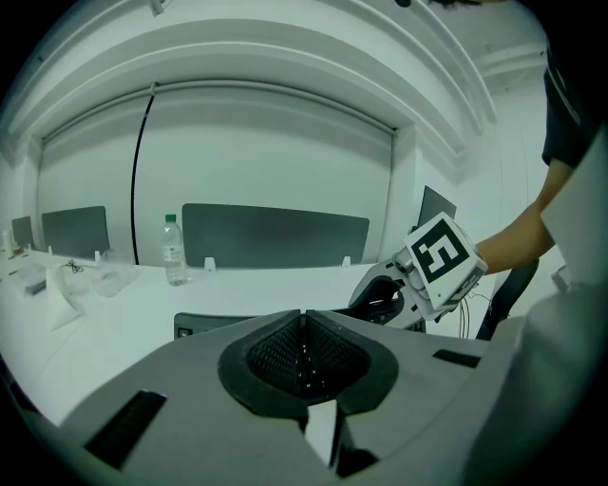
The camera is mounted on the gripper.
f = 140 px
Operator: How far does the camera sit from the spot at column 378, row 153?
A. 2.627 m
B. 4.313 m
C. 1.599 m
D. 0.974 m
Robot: D.
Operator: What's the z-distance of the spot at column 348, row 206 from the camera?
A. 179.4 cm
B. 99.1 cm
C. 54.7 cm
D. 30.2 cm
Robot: B.
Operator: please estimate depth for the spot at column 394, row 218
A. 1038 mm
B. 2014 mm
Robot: A.
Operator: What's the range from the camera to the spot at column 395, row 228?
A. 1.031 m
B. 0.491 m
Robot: A.
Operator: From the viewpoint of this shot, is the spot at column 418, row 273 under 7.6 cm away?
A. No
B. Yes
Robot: A.
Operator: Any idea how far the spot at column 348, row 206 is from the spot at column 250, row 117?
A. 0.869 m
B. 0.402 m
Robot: A.
